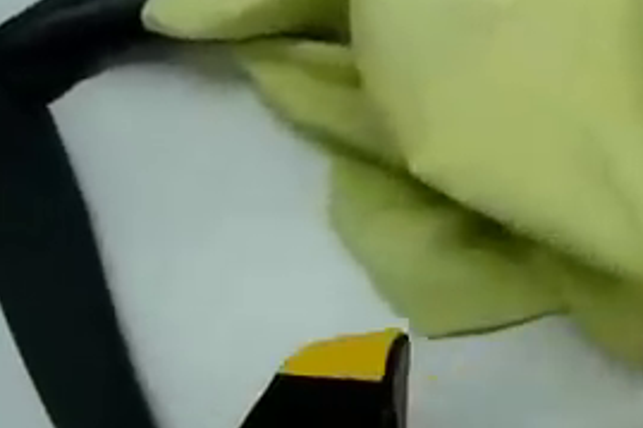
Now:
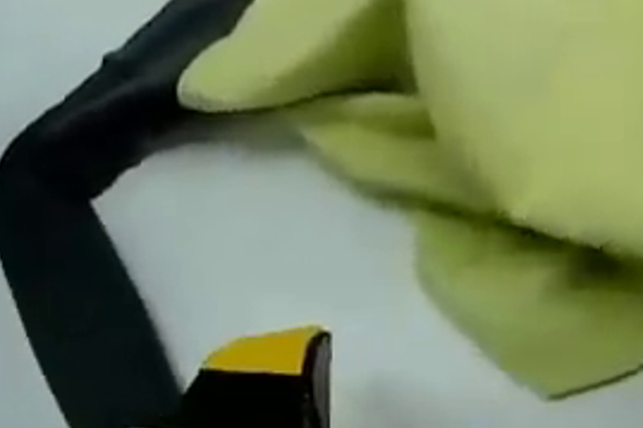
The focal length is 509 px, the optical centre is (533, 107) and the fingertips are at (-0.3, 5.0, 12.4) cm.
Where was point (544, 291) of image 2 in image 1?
[438, 245]
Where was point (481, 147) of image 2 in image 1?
[398, 106]
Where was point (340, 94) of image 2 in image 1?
[287, 37]
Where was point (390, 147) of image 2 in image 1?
[324, 93]
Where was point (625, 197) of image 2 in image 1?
[514, 174]
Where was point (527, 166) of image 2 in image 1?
[428, 129]
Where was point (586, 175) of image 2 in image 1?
[489, 147]
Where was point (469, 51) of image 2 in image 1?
[405, 17]
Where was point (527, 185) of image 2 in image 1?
[424, 145]
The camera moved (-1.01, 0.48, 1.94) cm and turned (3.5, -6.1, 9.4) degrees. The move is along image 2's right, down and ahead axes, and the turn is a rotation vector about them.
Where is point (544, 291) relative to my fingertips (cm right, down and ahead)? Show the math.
In image 1: (438, 245)
Lens distortion: too large to triangulate
Estimated depth ≈ 15.8 cm
Right of the camera ≈ 0.4 cm
Down from the camera ≈ 6.0 cm
From the fingertips = (right, down, depth) - fingertips = (0.4, 6.0, 15.8) - (-0.3, 5.0, 12.4) = (0.7, 1.0, 3.4) cm
Between the fingers? no
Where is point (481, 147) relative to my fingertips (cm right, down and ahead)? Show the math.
In image 1: (398, 106)
Lens distortion: too large to triangulate
Estimated depth ≈ 15.8 cm
Right of the camera = (x - centre x) · depth / focal length = (481 - 533) · 15.8 / 509 = -1.6 cm
Down from the camera = (y - centre y) · depth / focal length = (147 - 107) · 15.8 / 509 = 1.2 cm
From the fingertips = (right, down, depth) - fingertips = (-1.6, 1.2, 15.8) - (-0.3, 5.0, 12.4) = (-1.3, -3.8, 3.4) cm
Between the fingers? no
